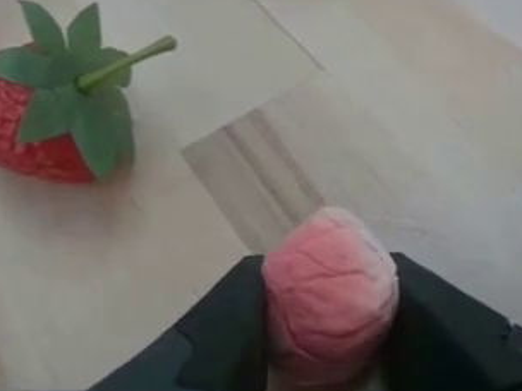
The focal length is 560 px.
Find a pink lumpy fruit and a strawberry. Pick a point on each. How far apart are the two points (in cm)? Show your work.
Pink lumpy fruit: pixel (330, 294), depth ≈ 8.8 cm
Strawberry: pixel (48, 122), depth ≈ 11.5 cm
Offset across the image ≈ 6.3 cm
Depth offset = 11.5 − 8.8 = 2.7 cm
Straight-line distance = √(offset across the image² + depth offset²) = √(6.3² + 2.7²) = 6.9 cm
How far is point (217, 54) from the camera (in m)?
0.155
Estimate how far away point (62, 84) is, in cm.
12.0
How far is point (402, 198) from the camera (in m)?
0.125
